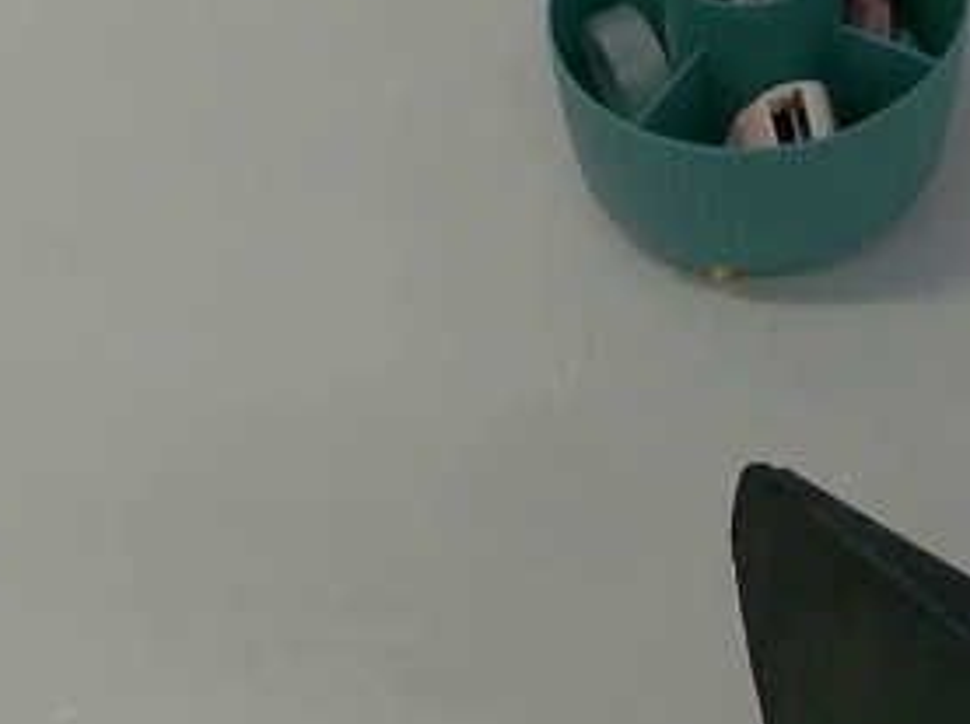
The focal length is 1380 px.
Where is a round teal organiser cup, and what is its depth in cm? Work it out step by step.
Location: (712, 208)
Edges: (555, 64), (961, 64)
Size in pixels = 961 − 555 = 406 px
Actual size ≈ 14.5 cm
Distance from the camera = focal length × actual size ÷ size in pixels = 1380 × 14.5 ÷ 406 = 49.3 cm
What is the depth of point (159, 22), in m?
0.70
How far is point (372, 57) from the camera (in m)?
0.65
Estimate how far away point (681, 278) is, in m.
0.55
